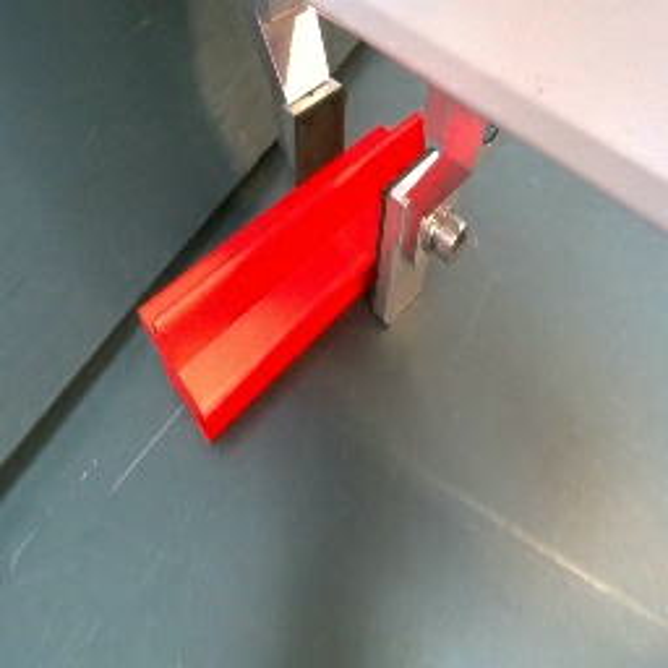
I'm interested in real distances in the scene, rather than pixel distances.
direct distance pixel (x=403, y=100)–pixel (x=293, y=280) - 11.7cm.
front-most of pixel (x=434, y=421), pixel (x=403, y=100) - Pixel (x=434, y=421).
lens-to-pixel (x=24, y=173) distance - 11.4cm.
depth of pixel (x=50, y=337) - 11.6cm.
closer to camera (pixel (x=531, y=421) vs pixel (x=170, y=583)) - Pixel (x=170, y=583).
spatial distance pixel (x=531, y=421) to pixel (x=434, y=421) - 3.0cm.
